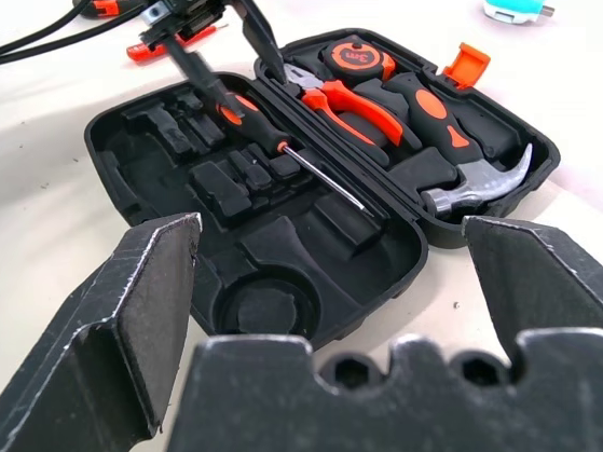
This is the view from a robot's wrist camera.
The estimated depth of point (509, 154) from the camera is 33 centimeters.
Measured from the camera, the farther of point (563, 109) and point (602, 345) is point (563, 109).
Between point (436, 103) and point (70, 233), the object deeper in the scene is point (436, 103).
